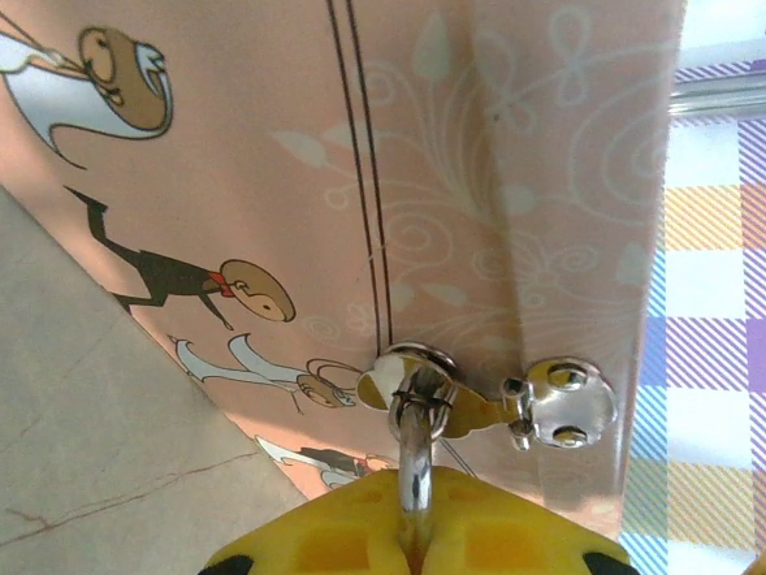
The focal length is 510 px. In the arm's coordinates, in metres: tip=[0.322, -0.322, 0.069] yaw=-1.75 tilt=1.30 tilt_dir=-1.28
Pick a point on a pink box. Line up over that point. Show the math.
Pink box: pixel (520, 187)
Spot straight below the gripper: (192, 474)
Error right in the image ≈ -0.031 m (as if seen from straight overhead; perspective puts the point's pixel right of the landing spot)
Error up in the image ≈ 0.048 m
Image right, in the arm's axes = (cos(yaw), sin(yaw)) = (cos(-1.75), sin(-1.75)) = (-0.178, -0.984)
Image up, in the arm's axes = (-sin(yaw), cos(yaw)) = (0.984, -0.178)
Move = error right × image right + error up × image up = -0.031 × (-0.178, -0.984) + 0.048 × (0.984, -0.178) = (0.053, 0.022) m
New position = tip + move = (0.322, -0.322) + (0.053, 0.022) = (0.375, -0.300) m
Distance to move = √(0.053² + 0.022²) = 0.057 m
Lined up before the move (within 0.02 m)? 0.057 ≥ 0.02, so no
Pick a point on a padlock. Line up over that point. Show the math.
Padlock: pixel (414, 450)
Spot straight below the gripper: (192, 474)
Error right in the image ≈ -0.020 m (as if seen from straight overhead; perspective puts the point's pixel right of the landing spot)
Error up in the image ≈ 0.015 m
Image right, in the arm's axes = (cos(yaw), sin(yaw)) = (cos(-1.75), sin(-1.75)) = (-0.178, -0.984)
Image up, in the arm's axes = (-sin(yaw), cos(yaw)) = (0.984, -0.178)
Move = error right × image right + error up × image up = -0.020 × (-0.178, -0.984) + 0.015 × (0.984, -0.178) = (0.018, 0.017) m
New position = tip + move = (0.322, -0.322) + (0.018, 0.017) = (0.340, -0.305) m
Distance to move = √(0.018² + 0.017²) = 0.025 m
Lined up before the move (within 0.02 m)? 0.025 ≥ 0.02, so no
